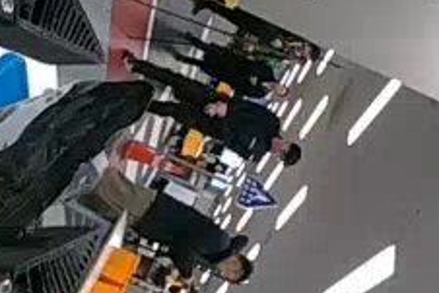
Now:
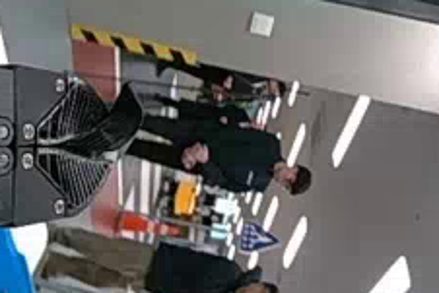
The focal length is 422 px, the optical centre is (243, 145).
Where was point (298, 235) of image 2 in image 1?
[296, 202]
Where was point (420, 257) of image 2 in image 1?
[410, 249]
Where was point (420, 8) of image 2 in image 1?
out of view
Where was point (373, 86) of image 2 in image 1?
[410, 71]
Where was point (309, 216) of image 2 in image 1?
[312, 186]
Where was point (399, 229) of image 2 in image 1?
[396, 219]
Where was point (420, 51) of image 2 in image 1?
out of view
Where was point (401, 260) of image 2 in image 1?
[390, 248]
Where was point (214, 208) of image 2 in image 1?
[220, 158]
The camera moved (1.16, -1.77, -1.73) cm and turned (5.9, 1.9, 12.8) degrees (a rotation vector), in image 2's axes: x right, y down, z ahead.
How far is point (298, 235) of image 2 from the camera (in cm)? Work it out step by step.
In image 1: (296, 202)
Lens distortion: small
Corrected for the turn = (296, 202) rotated by (-5.9, -1.9, -12.8) degrees = (299, 234)
Shift in x = 299 - 298 = 1 px, too small to triangulate
Estimated depth ≈ 587.2 cm
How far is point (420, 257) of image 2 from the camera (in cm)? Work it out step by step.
In image 1: (410, 249)
Lens distortion: small
Corrected for the turn = (410, 249) rotated by (-5.9, -1.9, -12.8) degrees = (422, 255)
Shift in x = 422 - 420 = 2 px, too small to triangulate
Estimated depth ≈ 304.2 cm
